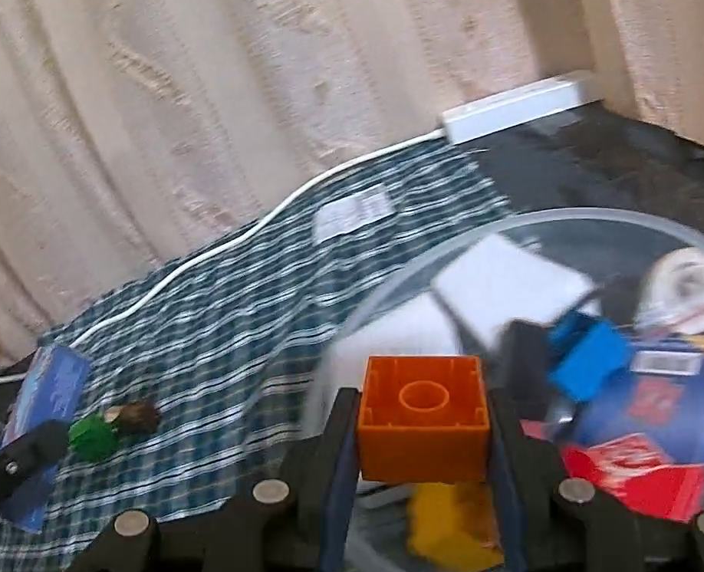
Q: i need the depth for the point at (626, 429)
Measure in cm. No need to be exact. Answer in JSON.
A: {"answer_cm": 15}
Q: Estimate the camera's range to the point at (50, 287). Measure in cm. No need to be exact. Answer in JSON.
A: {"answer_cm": 57}
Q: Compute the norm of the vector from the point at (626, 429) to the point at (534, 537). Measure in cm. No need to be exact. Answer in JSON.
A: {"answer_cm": 11}
